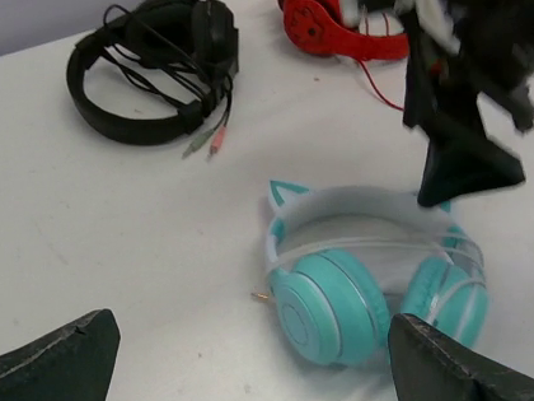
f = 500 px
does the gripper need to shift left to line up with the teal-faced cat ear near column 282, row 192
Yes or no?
No.

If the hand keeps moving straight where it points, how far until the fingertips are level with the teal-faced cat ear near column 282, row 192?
25.1 cm.

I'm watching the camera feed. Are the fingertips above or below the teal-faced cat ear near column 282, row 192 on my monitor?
Below.

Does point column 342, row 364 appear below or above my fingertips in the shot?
Below.

